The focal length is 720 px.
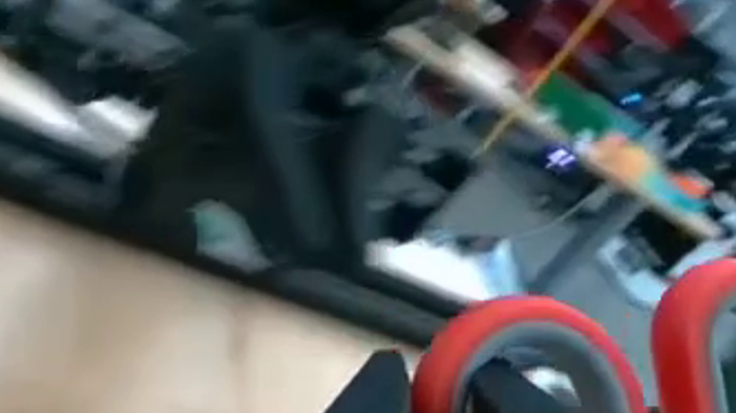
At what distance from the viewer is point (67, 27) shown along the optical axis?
23.6cm

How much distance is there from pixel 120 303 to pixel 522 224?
11.699ft

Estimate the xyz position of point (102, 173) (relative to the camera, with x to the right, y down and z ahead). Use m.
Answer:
(-0.168, -0.020, 0.453)

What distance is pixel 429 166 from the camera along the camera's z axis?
30.9 cm

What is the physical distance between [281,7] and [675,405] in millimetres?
202

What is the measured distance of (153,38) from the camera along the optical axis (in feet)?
0.778

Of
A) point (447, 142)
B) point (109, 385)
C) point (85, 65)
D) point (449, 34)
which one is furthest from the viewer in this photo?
point (449, 34)

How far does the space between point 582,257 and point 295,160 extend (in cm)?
298.0

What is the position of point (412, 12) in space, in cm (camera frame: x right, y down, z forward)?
(1.7, -7.3, 27.5)

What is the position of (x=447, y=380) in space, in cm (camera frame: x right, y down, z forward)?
(1.1, 2.3, 9.4)

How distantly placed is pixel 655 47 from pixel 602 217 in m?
1.764

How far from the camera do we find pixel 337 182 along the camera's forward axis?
24.2 cm

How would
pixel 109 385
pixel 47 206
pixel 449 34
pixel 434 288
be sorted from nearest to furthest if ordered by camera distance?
pixel 109 385 → pixel 47 206 → pixel 434 288 → pixel 449 34

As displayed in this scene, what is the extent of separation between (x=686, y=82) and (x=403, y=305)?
166.13 inches

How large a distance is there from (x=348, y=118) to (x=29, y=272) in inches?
8.77

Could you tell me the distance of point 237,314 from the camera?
18.12 inches

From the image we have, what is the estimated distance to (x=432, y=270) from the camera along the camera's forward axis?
663 millimetres

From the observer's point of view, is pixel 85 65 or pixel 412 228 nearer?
pixel 85 65

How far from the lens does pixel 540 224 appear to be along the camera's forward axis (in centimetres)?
393.6

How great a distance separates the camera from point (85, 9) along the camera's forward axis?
233mm

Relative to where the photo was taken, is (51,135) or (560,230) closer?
(51,135)

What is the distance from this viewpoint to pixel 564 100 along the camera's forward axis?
8.087ft

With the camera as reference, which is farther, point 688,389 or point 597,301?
point 597,301
